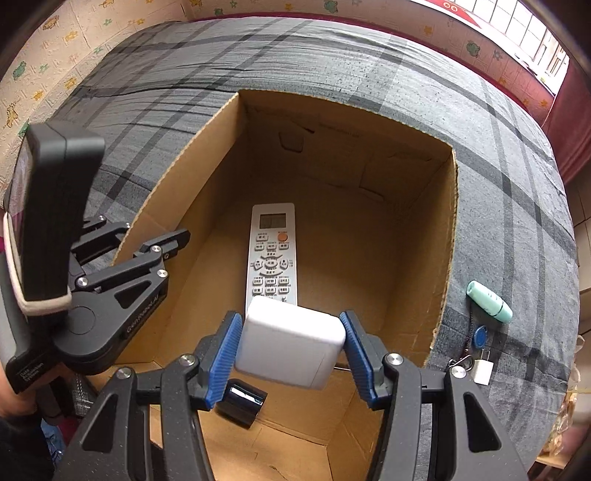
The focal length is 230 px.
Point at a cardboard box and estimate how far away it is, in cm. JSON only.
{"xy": [372, 186], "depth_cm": 23.7}
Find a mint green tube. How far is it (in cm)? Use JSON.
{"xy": [481, 294], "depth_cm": 19.8}
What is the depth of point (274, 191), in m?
0.261
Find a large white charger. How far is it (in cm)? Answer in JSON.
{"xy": [290, 345], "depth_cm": 9.9}
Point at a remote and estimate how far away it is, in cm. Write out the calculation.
Position in the image: (272, 276)
Edge pixels: (248, 256), (295, 256)
Apparent span = 295 - 248 = 47 px
True span ≈ 4.5 cm
Distance = focal length × true span / apparent span = 230 × 4.5 / 47 = 22.0 cm
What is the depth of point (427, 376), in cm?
6.7
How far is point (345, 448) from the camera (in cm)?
13.1
